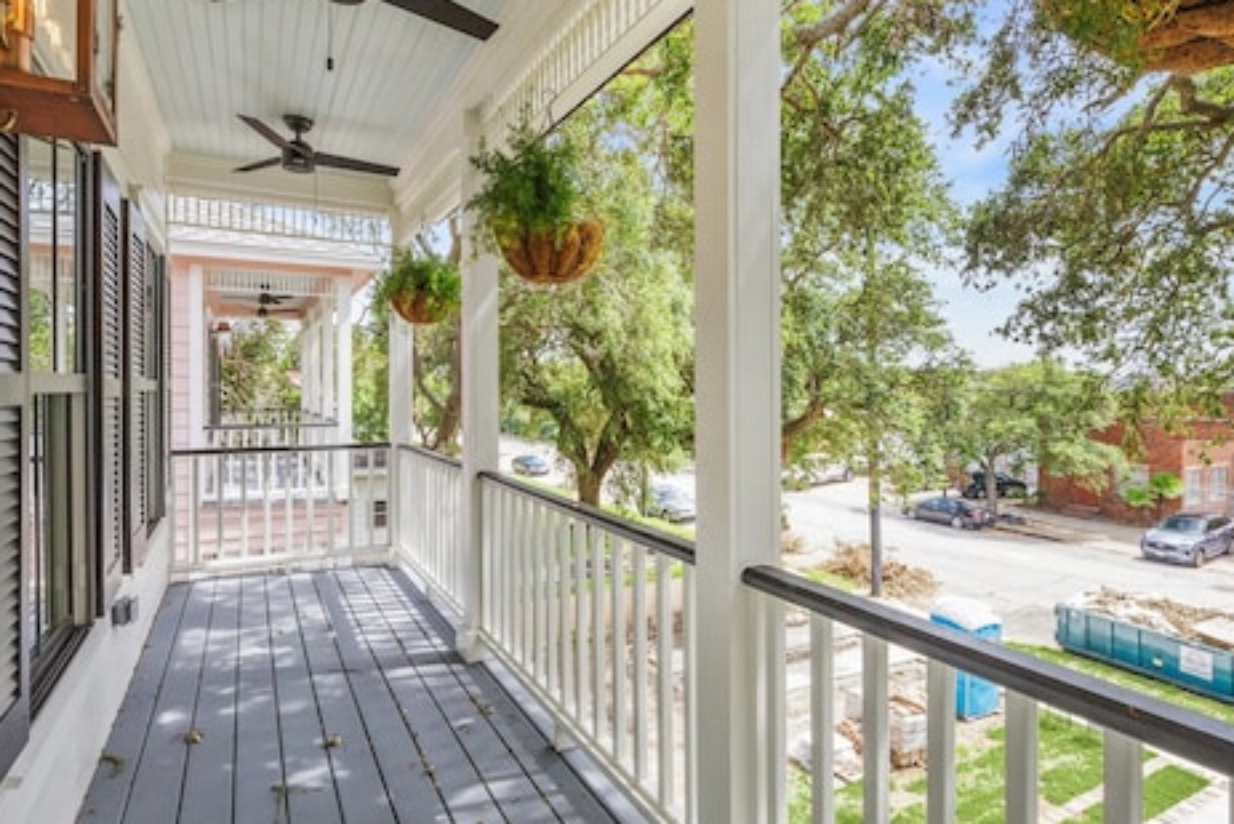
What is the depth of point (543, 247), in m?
2.511
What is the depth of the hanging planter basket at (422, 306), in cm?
406.2
